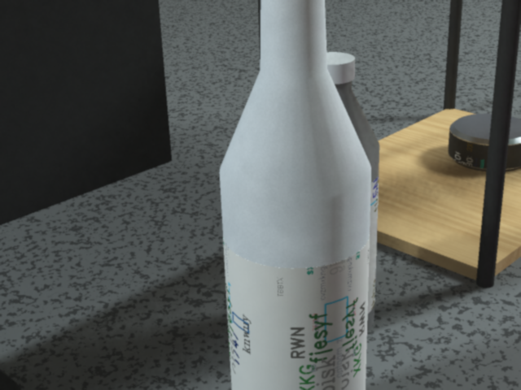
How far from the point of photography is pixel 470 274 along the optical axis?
66.8 cm

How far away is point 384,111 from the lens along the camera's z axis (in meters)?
1.037

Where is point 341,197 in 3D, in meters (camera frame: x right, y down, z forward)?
(0.038, 0.001, 0.387)

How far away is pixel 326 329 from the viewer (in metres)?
0.414

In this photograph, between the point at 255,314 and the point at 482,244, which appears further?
the point at 482,244

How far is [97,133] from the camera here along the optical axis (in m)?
0.608

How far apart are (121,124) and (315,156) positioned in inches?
10.83

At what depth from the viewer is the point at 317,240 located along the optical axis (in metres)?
0.391

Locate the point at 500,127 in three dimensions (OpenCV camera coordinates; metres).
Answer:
(0.173, -0.049, 0.598)

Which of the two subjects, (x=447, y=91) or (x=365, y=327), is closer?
(x=365, y=327)

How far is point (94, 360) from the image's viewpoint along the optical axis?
58.5cm

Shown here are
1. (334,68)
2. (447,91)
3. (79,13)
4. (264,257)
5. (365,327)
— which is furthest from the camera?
(447,91)

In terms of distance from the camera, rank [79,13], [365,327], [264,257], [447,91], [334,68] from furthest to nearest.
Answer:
[447,91]
[79,13]
[334,68]
[365,327]
[264,257]

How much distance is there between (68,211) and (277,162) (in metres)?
0.466

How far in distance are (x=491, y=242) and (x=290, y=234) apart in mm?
298

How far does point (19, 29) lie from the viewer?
541mm

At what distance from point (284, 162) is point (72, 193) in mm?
272

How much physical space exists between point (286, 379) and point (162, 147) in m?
0.282

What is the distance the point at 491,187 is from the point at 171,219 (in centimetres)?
30.6

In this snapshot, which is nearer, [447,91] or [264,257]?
[264,257]

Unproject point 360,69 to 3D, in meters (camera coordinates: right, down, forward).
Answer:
(0.145, -0.183, 1.205)

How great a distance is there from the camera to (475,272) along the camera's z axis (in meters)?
0.665

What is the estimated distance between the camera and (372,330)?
60.8cm
